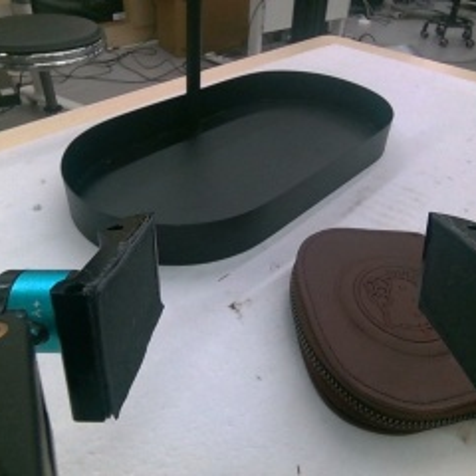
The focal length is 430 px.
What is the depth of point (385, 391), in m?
0.165
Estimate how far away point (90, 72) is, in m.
2.190
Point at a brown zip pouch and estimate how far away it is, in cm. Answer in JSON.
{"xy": [389, 381], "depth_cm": 16.9}
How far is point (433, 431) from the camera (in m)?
0.182
